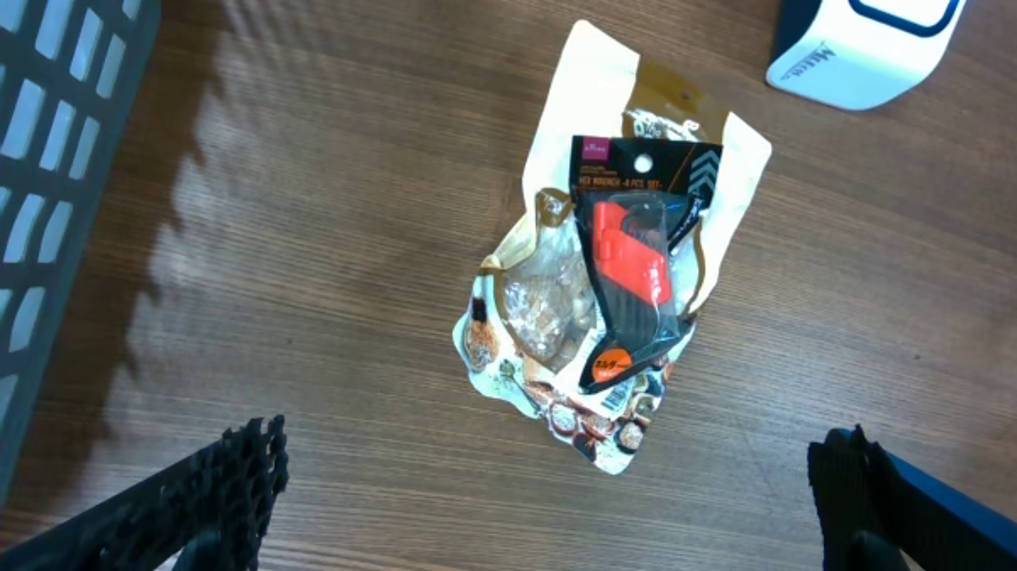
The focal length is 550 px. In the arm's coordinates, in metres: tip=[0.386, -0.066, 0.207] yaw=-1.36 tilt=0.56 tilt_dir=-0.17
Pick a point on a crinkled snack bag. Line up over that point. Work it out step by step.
Crinkled snack bag: pixel (546, 327)
Spot straight below the gripper: (450, 351)
Error right in the image ≈ 0.047 m
Error up in the image ≈ 0.014 m
Image right, in the arm's axes = (cos(yaw), sin(yaw)) = (cos(-1.36), sin(-1.36)) = (0.209, -0.978)
Image up, in the arm's axes = (-sin(yaw), cos(yaw)) = (0.978, 0.209)
Move = error right × image right + error up × image up = 0.047 × (0.209, -0.978) + 0.014 × (0.978, 0.209) = (0.024, -0.043) m
Target = tip + move = (0.386, -0.066) + (0.024, -0.043) = (0.410, -0.109) m
Distance to move = √(0.024² + (-0.043)²) = 0.049 m
Lined up already (within 0.02 m)? 0.049 ≥ 0.02, so no
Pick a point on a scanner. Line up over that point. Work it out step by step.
Scanner: pixel (865, 22)
Spot straight below the gripper: (450, 351)
Error right in the image ≈ 0.222 m
Error up in the image ≈ 0.187 m
Image right, in the arm's axes = (cos(yaw), sin(yaw)) = (cos(-1.36), sin(-1.36)) = (0.209, -0.978)
Image up, in the arm's axes = (-sin(yaw), cos(yaw)) = (0.978, 0.209)
Move = error right × image right + error up × image up = 0.222 × (0.209, -0.978) + 0.187 × (0.978, 0.209) = (0.229, -0.178) m
Target = tip + move = (0.386, -0.066) + (0.229, -0.178) = (0.615, -0.244) m
Distance to move = √(0.229² + (-0.178)²) = 0.290 m
Lined up already (within 0.02 m)? 0.290 ≥ 0.02, so no
